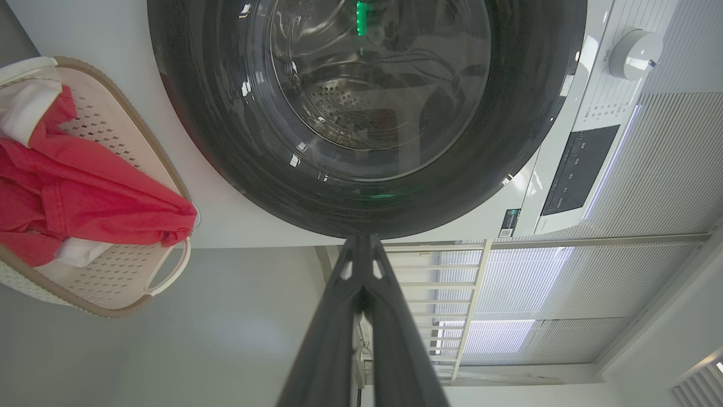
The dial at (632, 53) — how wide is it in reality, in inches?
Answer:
roughly 2.1 in
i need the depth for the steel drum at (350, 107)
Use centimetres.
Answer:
roughly 39.9 cm
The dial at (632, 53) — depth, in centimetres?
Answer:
roughly 31.0 cm
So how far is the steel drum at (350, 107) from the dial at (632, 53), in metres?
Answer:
roughly 0.352 m
